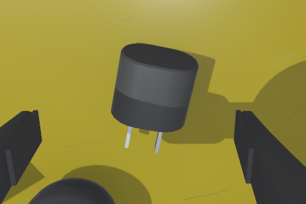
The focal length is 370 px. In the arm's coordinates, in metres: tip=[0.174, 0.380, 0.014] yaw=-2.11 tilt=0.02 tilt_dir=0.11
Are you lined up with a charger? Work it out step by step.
Charger: pixel (153, 89)
Going straight down, the gripper lands at: (144, 94)
Error right in the image ≈ 0.003 m
Error up in the image ≈ 0.002 m
Image right, in the arm's axes = (cos(yaw), sin(yaw)) = (cos(-2.11), sin(-2.11)) = (-0.513, -0.858)
Image up, in the arm's axes = (-sin(yaw), cos(yaw)) = (0.858, -0.513)
Move = error right · image right + error up · image up = 0.003 · (-0.513, -0.858) + 0.002 · (0.858, -0.513) = (0.000, -0.004) m
Goal = tip + move = (0.174, 0.380) + (0.000, -0.004) = (0.174, 0.376) m
Distance to move = √(0.000² + (-0.004)²) = 0.004 m
Lined up (within 0.02 m)? 0.004 < 0.02, so yes
